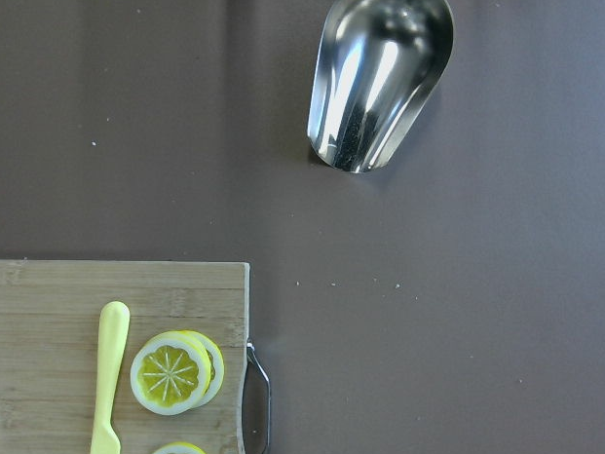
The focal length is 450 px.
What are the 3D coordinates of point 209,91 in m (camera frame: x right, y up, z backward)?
(-0.078, 0.114, -0.377)

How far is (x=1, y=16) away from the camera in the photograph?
0.385 meters

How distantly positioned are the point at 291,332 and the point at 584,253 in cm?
24.3

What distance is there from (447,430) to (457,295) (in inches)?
4.19

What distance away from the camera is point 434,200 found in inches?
14.43

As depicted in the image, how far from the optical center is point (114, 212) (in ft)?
1.228

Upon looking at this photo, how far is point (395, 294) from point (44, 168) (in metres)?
0.310

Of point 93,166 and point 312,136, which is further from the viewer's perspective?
point 93,166

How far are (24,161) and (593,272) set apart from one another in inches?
18.76

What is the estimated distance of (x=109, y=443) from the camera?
344 millimetres

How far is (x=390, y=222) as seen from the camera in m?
0.367

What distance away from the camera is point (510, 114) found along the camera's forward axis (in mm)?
367

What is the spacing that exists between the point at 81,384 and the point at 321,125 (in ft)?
0.904

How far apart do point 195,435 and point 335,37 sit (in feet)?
1.061

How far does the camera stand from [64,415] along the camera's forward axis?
0.351 meters

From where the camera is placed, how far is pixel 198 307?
0.353 m

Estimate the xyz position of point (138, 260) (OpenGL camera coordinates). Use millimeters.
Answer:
(-135, -28, -371)

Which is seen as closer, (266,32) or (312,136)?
(312,136)

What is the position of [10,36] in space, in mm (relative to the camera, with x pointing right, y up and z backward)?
(-251, 164, -384)

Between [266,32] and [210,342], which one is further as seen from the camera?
[266,32]

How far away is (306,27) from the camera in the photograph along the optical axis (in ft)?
1.235
